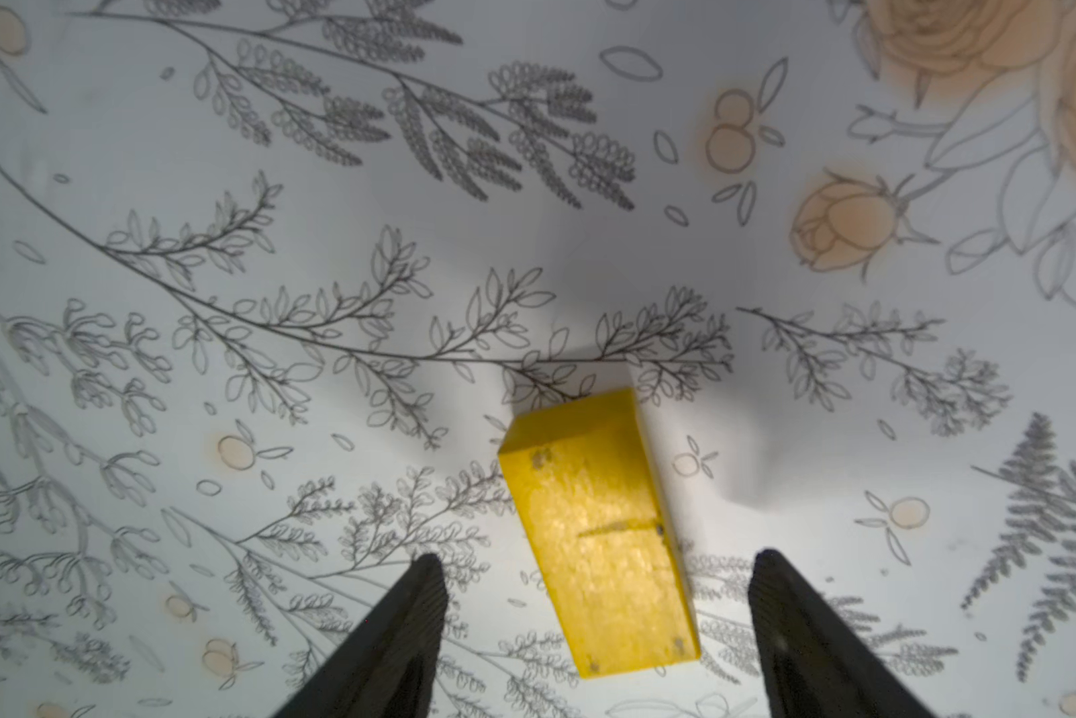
Grasp planning: width of the yellow block at [589, 508]? Roughly is fine. About 3 cm.
Need to know how long the yellow block at [589, 508] is before moving on. Roughly is fine. 6 cm end to end.
What's the depth of the yellow block at [589, 508] in this frame? Roughly is fine. I'd say 9 cm.
